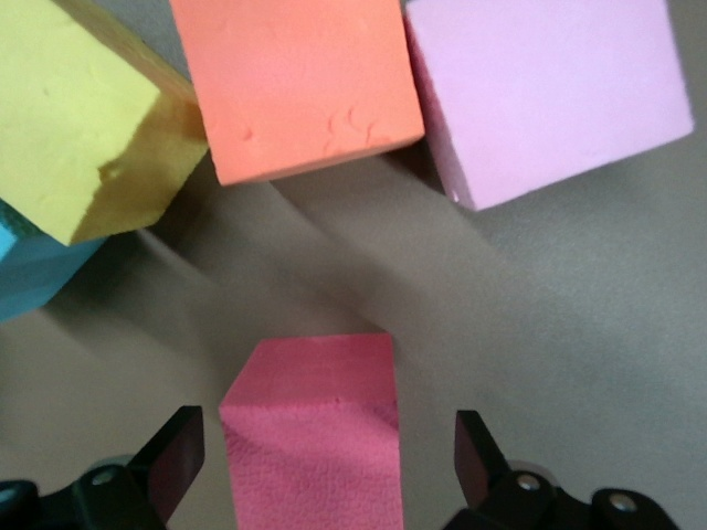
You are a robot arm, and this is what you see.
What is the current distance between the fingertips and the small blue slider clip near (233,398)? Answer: Small blue slider clip not found.
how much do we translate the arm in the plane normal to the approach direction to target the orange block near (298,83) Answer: 0.6 cm left, 11.8 cm up.
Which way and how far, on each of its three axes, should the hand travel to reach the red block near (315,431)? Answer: 0.3 cm left, 1.0 cm up, 2.1 cm back.
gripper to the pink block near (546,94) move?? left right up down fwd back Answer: 6.1 cm right, 11.3 cm up, 4.0 cm back.
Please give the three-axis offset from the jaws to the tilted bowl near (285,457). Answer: Not in frame.
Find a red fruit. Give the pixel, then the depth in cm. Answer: No red fruit in this image.
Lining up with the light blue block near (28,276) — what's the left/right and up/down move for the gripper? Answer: 11.4 cm left, 6.0 cm up.
